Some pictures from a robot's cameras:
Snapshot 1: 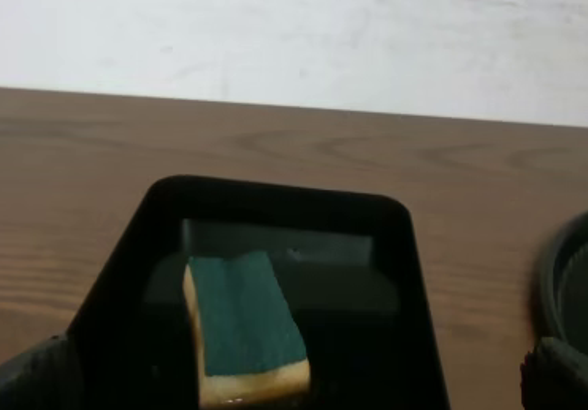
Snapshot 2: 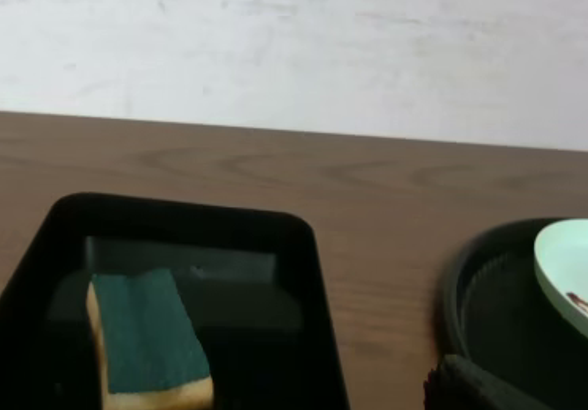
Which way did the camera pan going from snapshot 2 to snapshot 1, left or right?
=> Left.
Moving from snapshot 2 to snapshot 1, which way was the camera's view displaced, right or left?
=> Left.
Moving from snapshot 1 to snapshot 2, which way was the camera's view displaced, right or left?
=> Right.
